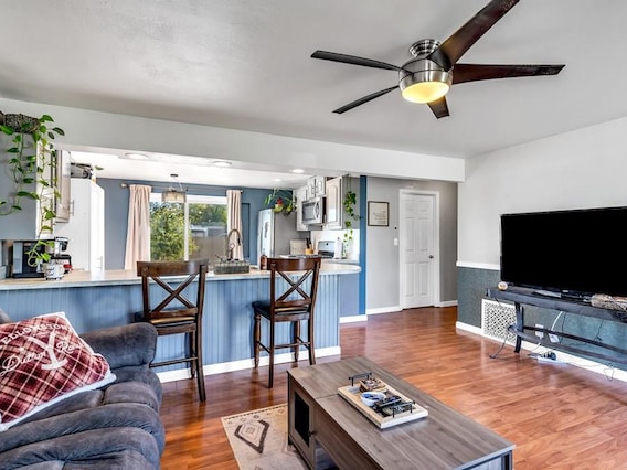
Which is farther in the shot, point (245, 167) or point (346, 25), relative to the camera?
point (245, 167)

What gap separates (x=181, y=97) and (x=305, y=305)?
1902mm

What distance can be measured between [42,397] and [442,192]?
228 inches

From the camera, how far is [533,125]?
3.26 metres

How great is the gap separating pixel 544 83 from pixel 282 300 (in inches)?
98.7

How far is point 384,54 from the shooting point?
2.03m

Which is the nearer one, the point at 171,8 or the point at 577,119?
the point at 171,8

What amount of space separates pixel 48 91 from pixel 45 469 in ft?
8.41

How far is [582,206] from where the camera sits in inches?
131

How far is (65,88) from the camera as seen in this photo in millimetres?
2564

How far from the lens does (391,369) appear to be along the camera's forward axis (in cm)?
323

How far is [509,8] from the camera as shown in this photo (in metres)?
1.24

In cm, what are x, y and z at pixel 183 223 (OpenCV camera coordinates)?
(-251, -22, 689)

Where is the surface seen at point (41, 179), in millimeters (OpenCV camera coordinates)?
(-2056, -421, 2717)

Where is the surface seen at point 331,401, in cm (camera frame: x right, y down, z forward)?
(9, 80, 170)

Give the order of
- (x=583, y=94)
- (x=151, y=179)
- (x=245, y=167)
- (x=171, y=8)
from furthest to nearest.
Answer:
(x=151, y=179), (x=245, y=167), (x=583, y=94), (x=171, y=8)

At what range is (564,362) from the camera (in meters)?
3.39

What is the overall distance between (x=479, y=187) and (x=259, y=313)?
3175 mm

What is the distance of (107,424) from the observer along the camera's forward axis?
4.52 feet

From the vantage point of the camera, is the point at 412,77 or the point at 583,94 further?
the point at 583,94

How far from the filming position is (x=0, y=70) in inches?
90.4

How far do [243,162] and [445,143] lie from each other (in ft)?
7.31

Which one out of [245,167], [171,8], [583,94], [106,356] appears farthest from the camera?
[245,167]
